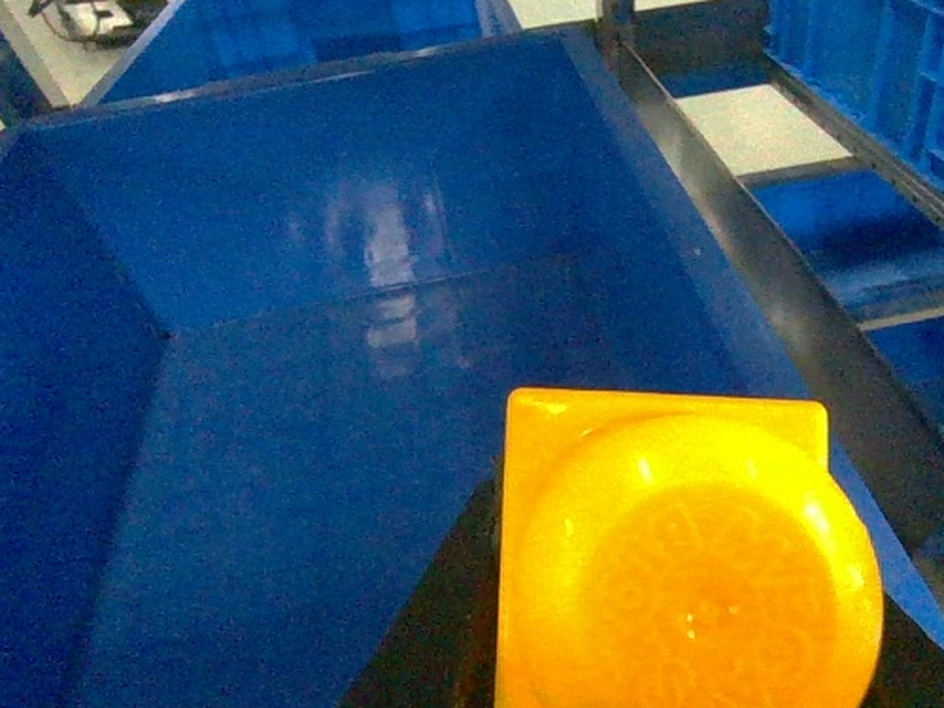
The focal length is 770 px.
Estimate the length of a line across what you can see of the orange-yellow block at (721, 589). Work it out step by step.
Real span ≈ 3.4 cm
Edges: (500, 581), (881, 596)
Span in the image = √((881 - 500)² + (596 - 581)²) = 381 px
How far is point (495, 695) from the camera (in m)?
0.07
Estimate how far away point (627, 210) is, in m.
0.36
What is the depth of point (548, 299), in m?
0.53
